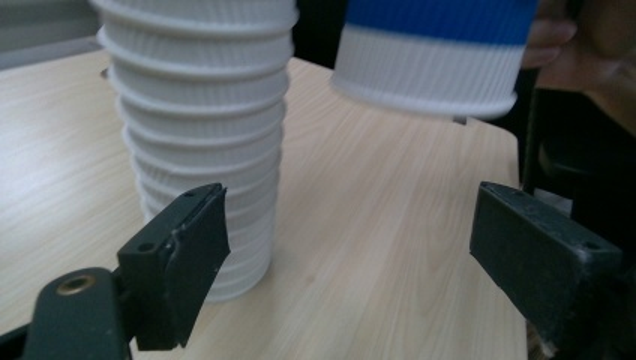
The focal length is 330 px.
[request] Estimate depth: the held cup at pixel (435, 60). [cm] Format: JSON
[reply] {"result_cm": 10.5}
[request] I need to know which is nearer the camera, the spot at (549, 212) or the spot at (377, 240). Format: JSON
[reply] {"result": "spot at (549, 212)"}
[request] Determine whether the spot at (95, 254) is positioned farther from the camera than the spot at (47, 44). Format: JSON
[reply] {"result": false}
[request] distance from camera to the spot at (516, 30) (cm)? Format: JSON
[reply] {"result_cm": 10.5}
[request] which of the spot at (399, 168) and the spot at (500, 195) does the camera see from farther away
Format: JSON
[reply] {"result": "spot at (399, 168)"}
